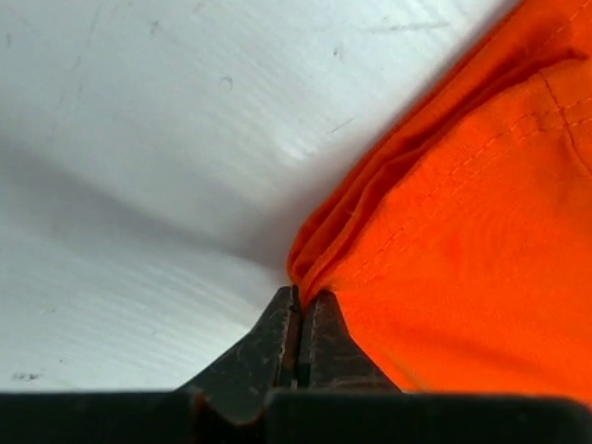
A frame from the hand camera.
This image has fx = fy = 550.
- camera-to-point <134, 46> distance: 4.6 in
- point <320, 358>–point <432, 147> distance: 2.7 in
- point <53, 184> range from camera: 5.2 in
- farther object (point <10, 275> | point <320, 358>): Point <10, 275>
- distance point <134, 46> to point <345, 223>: 2.7 in
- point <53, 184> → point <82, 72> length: 1.1 in
